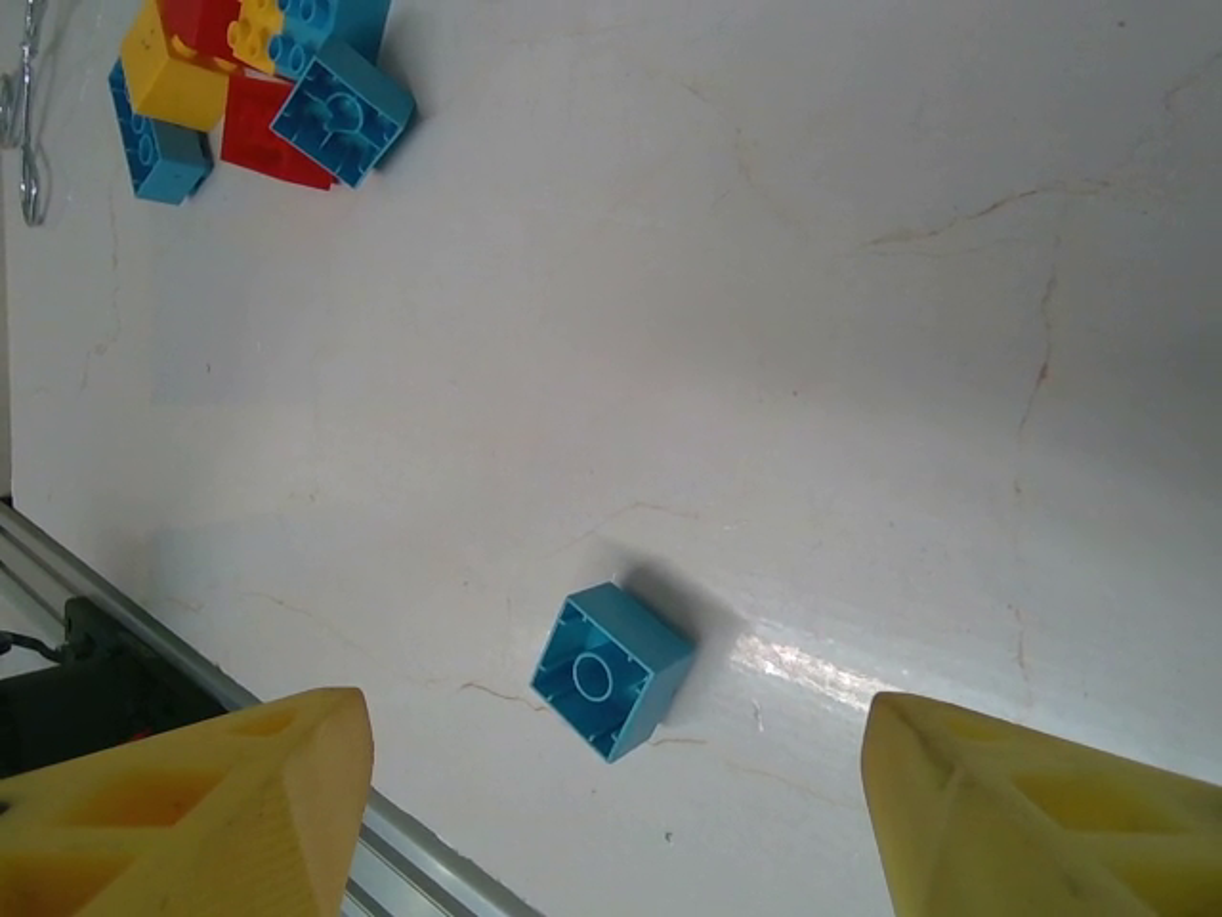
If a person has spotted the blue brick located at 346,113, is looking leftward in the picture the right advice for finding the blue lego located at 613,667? No.
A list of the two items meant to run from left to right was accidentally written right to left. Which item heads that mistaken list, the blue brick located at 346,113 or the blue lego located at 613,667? The blue lego.
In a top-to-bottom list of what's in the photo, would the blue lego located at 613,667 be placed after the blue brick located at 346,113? Yes.
